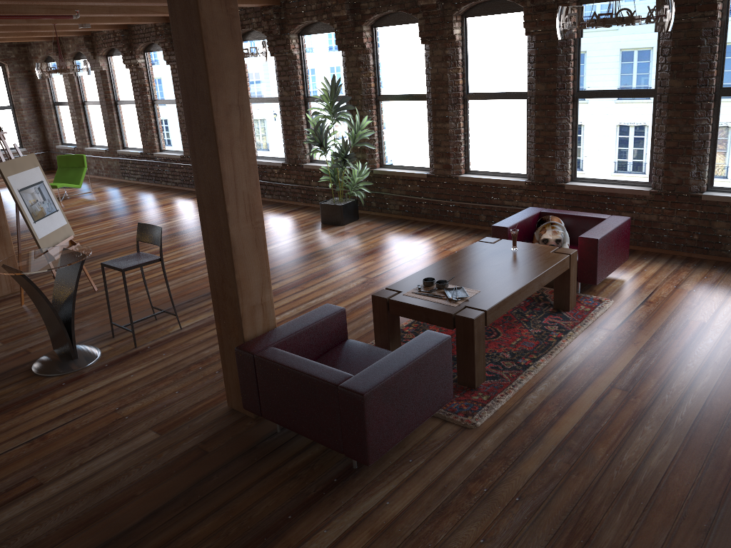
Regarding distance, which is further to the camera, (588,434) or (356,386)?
(588,434)

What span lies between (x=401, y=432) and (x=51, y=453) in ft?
7.47

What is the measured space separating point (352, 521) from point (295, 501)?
36cm

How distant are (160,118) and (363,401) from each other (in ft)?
35.8

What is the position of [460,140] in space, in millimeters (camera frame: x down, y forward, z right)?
(-1367, 8319, 1254)

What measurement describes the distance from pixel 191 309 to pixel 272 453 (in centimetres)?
276

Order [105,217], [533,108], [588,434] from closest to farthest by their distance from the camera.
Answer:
1. [588,434]
2. [533,108]
3. [105,217]

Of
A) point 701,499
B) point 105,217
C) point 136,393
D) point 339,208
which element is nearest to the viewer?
point 701,499

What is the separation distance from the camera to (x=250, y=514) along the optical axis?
337cm

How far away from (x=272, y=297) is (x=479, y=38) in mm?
5102

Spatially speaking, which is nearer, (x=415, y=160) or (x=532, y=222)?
(x=532, y=222)

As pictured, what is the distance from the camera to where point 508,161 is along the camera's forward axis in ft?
26.4

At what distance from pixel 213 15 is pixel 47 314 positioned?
9.84ft

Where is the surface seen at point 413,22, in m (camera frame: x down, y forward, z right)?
(-2.96, 8.42, 0.64)

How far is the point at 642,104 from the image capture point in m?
6.84

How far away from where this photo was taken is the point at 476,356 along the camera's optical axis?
4.36 metres

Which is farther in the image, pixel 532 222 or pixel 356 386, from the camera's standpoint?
pixel 532 222

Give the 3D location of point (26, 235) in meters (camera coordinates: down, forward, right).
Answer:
(-0.15, 9.84, -5.28)

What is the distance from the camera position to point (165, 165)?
12.9 metres

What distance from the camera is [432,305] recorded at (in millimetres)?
4548

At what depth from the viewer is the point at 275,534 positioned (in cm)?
322

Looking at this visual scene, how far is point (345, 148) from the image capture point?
8.71 metres

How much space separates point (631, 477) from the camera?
3.44 metres
